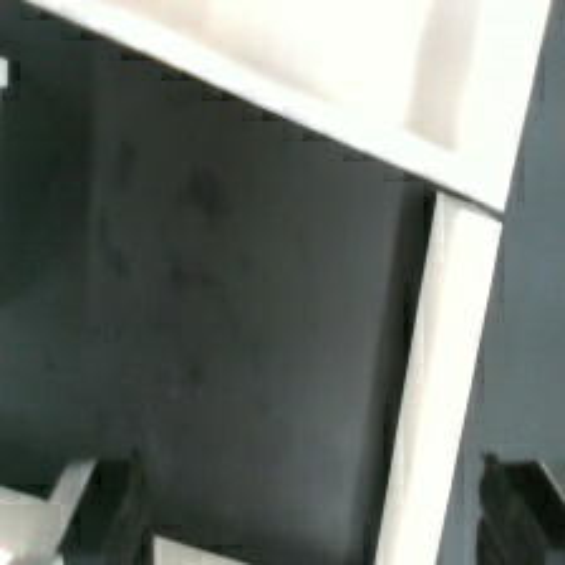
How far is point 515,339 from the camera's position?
23.0cm

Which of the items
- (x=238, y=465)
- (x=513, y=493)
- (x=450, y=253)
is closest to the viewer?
(x=513, y=493)

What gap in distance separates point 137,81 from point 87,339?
88 millimetres

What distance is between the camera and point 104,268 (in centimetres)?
22.4

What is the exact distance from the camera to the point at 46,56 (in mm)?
206

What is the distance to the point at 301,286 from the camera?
0.742 feet

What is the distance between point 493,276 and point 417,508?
0.084 meters

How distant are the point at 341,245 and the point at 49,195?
6.32 inches

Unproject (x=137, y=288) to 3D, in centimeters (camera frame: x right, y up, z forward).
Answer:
(-8.4, -0.3, 22.6)

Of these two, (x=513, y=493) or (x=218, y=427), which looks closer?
(x=513, y=493)

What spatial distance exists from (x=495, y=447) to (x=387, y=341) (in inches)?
3.03

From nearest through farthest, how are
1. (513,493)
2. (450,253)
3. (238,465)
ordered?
1. (513,493)
2. (450,253)
3. (238,465)

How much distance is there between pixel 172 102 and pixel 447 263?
0.497 feet

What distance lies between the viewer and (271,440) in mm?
241

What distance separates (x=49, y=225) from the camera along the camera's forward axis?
22.0 centimetres

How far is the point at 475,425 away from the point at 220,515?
15.8cm

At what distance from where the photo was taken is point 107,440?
0.240m

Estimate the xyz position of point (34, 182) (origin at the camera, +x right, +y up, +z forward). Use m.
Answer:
(-0.136, 0.029, 0.216)

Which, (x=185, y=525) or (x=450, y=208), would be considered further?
(x=185, y=525)

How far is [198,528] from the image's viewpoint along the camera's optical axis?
25.1cm

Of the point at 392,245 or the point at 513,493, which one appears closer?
the point at 513,493

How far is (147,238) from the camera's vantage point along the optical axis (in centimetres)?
22.1

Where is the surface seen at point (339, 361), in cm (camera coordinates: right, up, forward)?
(3.1, -2.8, 23.3)
